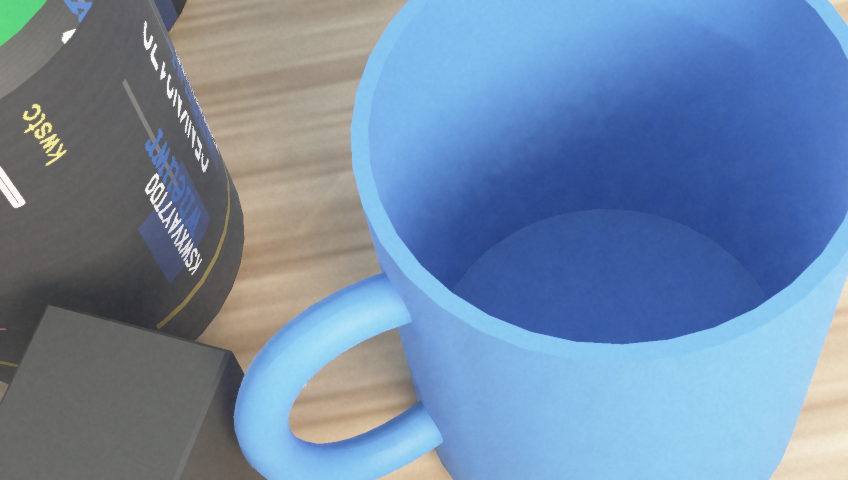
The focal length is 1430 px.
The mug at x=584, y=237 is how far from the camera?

Somewhere near 34.5 cm.

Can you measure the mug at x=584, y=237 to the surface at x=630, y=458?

My estimate is 9.7 cm.

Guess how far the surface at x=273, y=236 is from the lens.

It's about 35.9 cm away.

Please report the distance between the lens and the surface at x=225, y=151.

Close to 37.2 cm.

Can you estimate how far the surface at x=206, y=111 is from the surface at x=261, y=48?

About 2.4 cm apart.

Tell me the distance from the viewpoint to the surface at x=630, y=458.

I'd estimate 25.6 cm.

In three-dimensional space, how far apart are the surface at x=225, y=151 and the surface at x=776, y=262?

Looks like 14.4 cm.

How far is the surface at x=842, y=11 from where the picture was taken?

Close to 37.3 cm.

